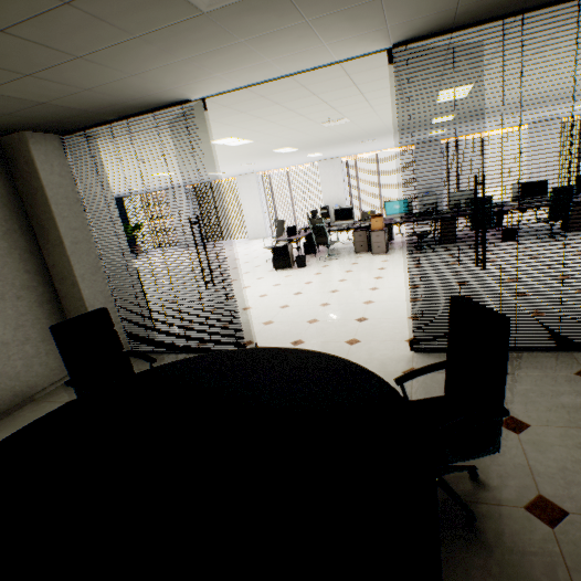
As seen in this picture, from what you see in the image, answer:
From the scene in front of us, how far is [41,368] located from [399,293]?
5.22 m

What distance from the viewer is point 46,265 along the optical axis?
4.73 metres

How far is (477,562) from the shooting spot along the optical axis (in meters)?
1.70

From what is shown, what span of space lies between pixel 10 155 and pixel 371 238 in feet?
23.6

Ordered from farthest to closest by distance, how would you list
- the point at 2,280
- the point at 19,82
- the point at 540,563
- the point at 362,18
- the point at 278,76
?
the point at 2,280, the point at 278,76, the point at 19,82, the point at 362,18, the point at 540,563

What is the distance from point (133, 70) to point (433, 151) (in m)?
13.4

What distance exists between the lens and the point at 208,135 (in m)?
5.99

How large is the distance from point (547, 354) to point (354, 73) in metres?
3.51

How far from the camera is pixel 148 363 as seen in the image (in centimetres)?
491

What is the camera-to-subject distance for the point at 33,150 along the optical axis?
14.0 ft

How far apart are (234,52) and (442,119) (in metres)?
7.12

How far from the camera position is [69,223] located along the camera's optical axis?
15.1ft

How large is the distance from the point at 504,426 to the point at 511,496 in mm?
650

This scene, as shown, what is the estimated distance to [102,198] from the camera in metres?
5.08

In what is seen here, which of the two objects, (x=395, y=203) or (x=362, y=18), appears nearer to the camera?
(x=362, y=18)

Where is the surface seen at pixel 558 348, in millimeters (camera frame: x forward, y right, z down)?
(3373, 2707, 584)

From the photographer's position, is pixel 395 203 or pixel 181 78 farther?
pixel 395 203

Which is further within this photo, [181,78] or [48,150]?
[48,150]

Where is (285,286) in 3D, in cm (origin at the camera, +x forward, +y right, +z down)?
(768, -7, -8)

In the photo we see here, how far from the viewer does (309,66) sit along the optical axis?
337 cm

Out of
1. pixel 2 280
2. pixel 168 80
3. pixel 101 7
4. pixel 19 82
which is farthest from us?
pixel 2 280

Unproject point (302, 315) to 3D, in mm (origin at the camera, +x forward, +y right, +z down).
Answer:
(5725, 214, 407)

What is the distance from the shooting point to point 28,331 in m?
4.46
